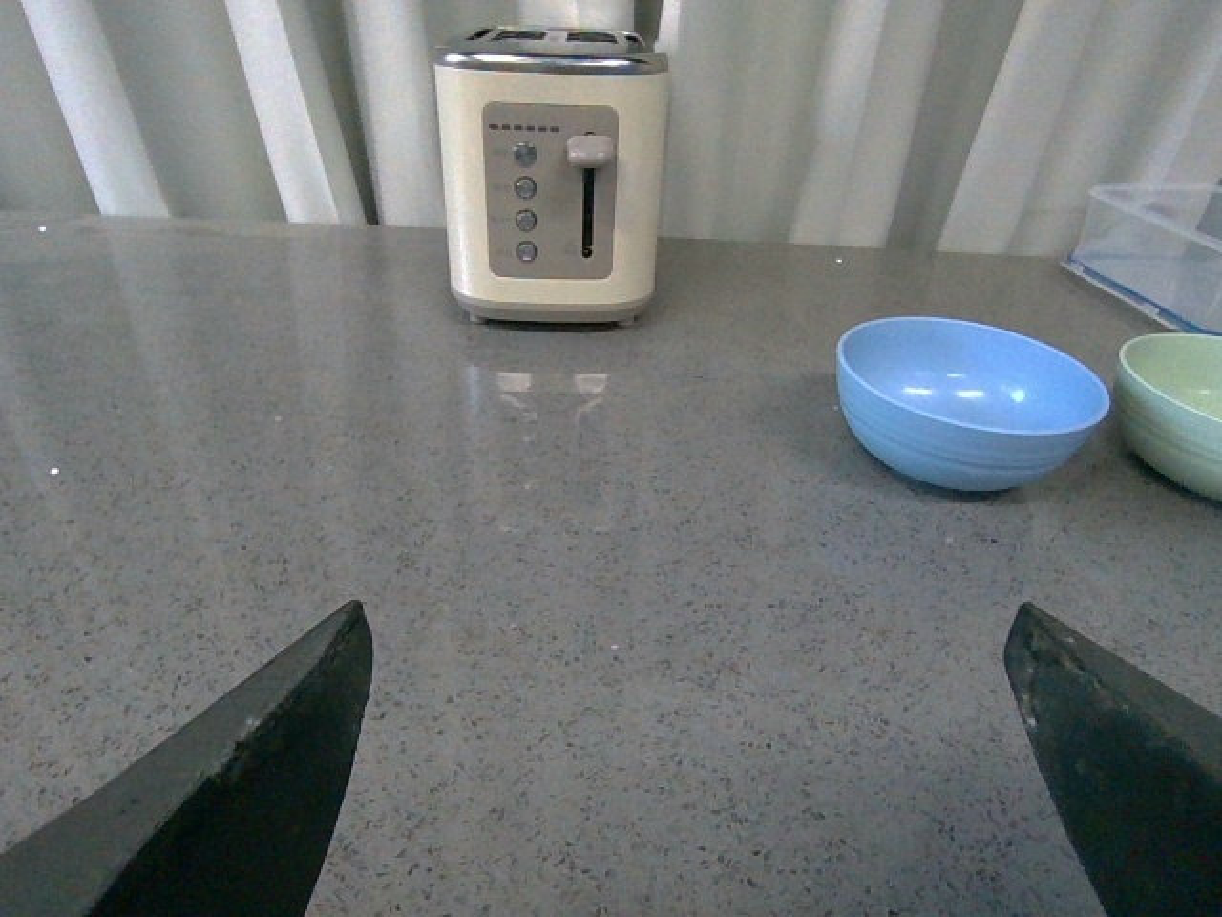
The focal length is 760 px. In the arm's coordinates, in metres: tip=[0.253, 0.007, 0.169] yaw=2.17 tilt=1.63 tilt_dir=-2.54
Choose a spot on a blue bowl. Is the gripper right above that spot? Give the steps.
Blue bowl: at (969, 405)
Spot straight below the gripper: below the image
Gap right in the image ≈ 0.215 m
Gap up in the image ≈ 0.351 m
Image right, in the arm's axes = (cos(yaw), sin(yaw)) = (cos(2.17), sin(2.17)) = (-0.564, 0.826)
Image up, in the arm's axes = (-sin(yaw), cos(yaw)) = (-0.826, -0.564)
Move = gap right × image right + gap up × image up = 0.215 × (-0.564, 0.826) + 0.351 × (-0.826, -0.564) = (-0.411, -0.020) m
Target = tip + move = (0.253, 0.007) + (-0.411, -0.020) = (-0.158, -0.013) m
Distance to move = √((-0.411)² + (-0.020)²) = 0.411 m
Lined up (within 0.02 m)? 0.411 ≥ 0.02, so no
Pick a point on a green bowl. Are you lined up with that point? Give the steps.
Green bowl: at (1190, 447)
Spot straight below the gripper: below the image
Gap right in the image ≈ 0.296 m
Gap up in the image ≈ 0.274 m
Image right, in the arm's axes = (cos(yaw), sin(yaw)) = (cos(2.17), sin(2.17)) = (-0.564, 0.826)
Image up, in the arm's axes = (-sin(yaw), cos(yaw)) = (-0.826, -0.564)
Move = gap right × image right + gap up × image up = 0.296 × (-0.564, 0.826) + 0.274 × (-0.826, -0.564) = (-0.393, 0.090) m
Target = tip + move = (0.253, 0.007) + (-0.393, 0.090) = (-0.140, 0.097) m
Distance to move = √((-0.393)² + 0.090²) = 0.403 m
Lined up (within 0.02 m)? 0.403 ≥ 0.02, so no
